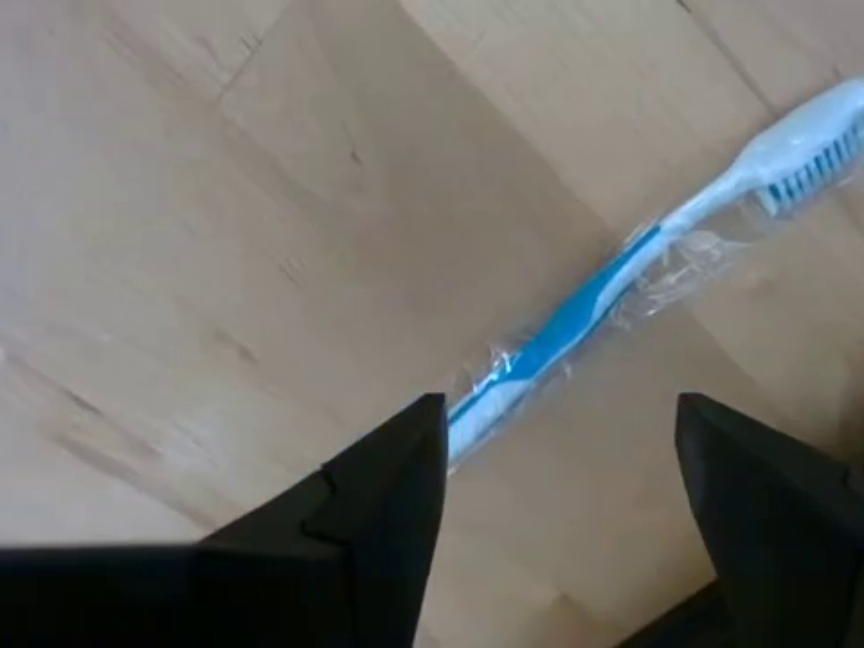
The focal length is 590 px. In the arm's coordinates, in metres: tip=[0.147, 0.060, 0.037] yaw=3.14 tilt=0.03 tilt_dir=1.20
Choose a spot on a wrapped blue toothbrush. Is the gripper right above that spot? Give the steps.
Wrapped blue toothbrush: pixel (634, 270)
Going straight down, the gripper lands at: (557, 328)
Error right in the picture ~ 0.019 m
Error up in the picture ~ 0.014 m
Picture right, in the arm's axes = (cos(yaw), sin(yaw)) = (cos(3.14), sin(3.14)) = (-1.000, 0.002)
Picture up, in the arm's axes = (-sin(yaw), cos(yaw)) = (-0.002, -1.000)
Move = error right * picture right + error up * picture up = 0.019 * (-1.000, 0.002) + 0.014 * (-0.002, -1.000) = (-0.019, -0.014) m
New position = tip + move = (0.147, 0.060) + (-0.019, -0.014) = (0.128, 0.046) m
Distance to move = sqrt((-0.019)**2 + (-0.014)**2) = 0.024 m
Lined up (within 0.02 m)? 0.024 >= 0.02, so no
